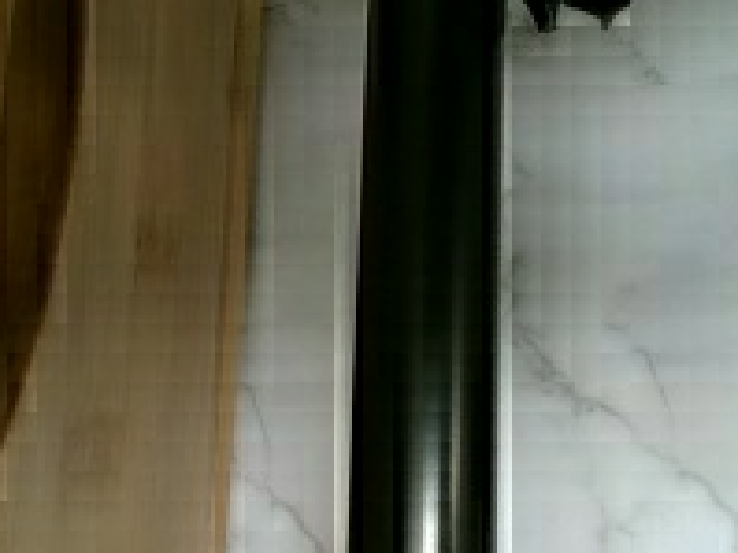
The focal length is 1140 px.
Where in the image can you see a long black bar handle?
(428, 328)

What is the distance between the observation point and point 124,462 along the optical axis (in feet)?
0.586

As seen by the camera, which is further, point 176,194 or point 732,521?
point 732,521

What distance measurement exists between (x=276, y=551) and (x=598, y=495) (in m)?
0.066

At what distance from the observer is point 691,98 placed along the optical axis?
239 millimetres

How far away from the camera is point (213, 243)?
0.218 meters

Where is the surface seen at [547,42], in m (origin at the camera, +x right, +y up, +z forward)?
(0.038, 0.050, 0.243)

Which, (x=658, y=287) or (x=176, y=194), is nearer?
(x=176, y=194)

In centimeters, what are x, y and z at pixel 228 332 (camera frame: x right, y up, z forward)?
(-2.9, -1.1, 23.3)

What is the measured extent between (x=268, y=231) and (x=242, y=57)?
3.7 cm

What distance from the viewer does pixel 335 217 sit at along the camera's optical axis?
0.239 metres

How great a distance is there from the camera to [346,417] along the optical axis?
23.7cm

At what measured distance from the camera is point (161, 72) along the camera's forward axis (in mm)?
186

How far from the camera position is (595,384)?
23.4 centimetres

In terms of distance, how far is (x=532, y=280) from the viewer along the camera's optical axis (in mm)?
238

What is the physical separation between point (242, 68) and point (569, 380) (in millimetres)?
92
